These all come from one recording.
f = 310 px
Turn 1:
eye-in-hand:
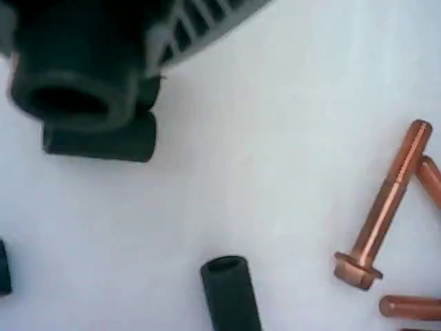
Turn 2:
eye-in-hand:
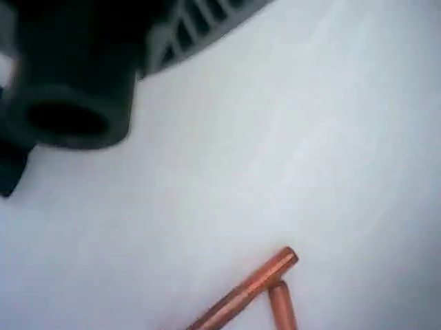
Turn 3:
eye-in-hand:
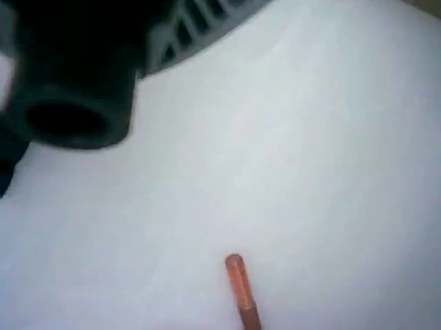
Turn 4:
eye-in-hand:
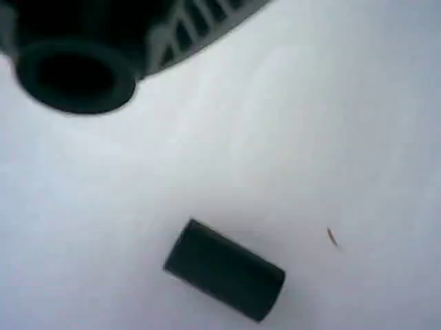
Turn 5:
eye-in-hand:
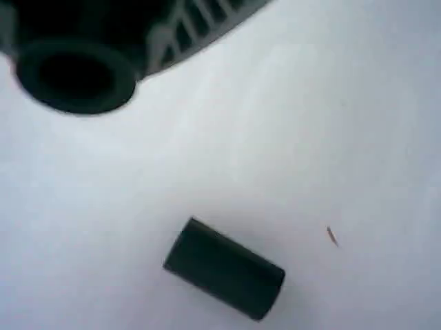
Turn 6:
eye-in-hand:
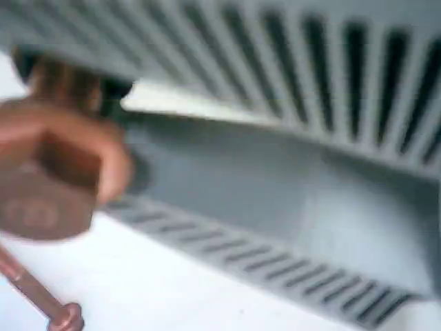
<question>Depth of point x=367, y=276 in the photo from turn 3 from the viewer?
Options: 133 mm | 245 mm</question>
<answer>245 mm</answer>
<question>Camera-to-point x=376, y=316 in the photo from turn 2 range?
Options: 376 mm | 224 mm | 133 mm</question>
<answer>224 mm</answer>
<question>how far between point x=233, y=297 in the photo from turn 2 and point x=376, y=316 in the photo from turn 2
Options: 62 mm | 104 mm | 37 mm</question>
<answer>104 mm</answer>
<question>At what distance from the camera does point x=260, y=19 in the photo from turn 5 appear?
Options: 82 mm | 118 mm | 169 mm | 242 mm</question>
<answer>242 mm</answer>
